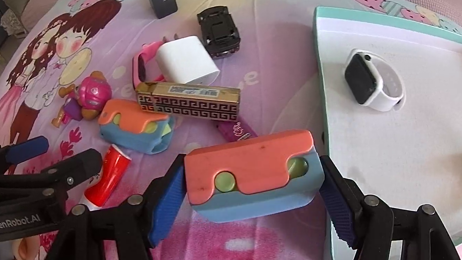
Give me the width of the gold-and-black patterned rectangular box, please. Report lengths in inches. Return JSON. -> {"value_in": 0.9}
